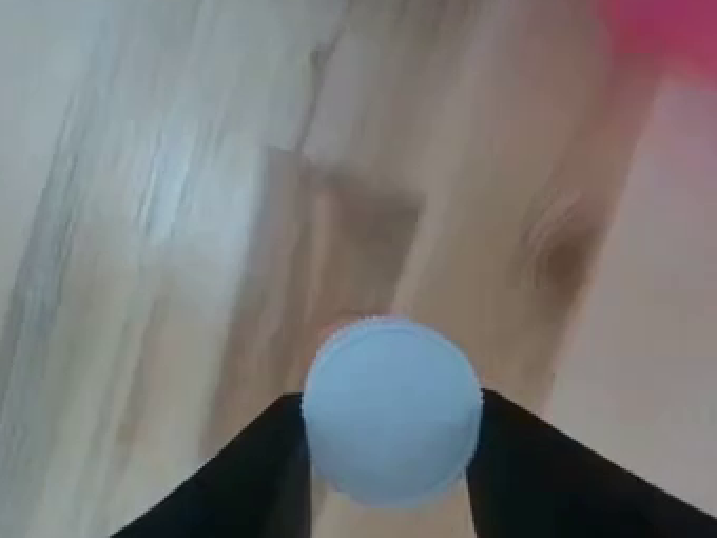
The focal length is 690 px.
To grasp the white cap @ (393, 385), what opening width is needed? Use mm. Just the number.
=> 24
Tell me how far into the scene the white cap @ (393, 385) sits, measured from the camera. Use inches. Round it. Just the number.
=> 4
